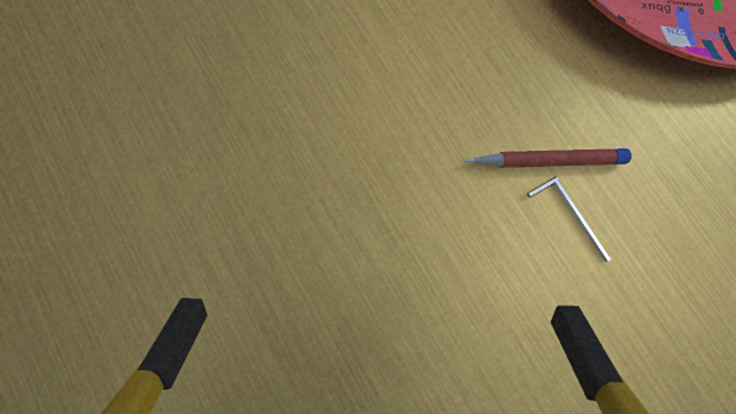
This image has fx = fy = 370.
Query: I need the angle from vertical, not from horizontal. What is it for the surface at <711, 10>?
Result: 90°
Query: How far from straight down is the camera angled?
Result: 12°
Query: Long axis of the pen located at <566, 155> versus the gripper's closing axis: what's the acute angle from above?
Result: 4°
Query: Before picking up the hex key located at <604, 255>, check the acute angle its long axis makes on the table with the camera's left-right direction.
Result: 60°
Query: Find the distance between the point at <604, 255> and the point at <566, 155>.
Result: 6 cm
